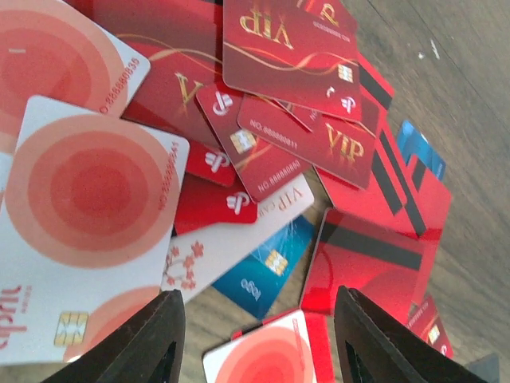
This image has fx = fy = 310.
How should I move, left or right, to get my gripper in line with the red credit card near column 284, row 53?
Right
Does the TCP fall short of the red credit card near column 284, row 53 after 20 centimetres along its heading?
No
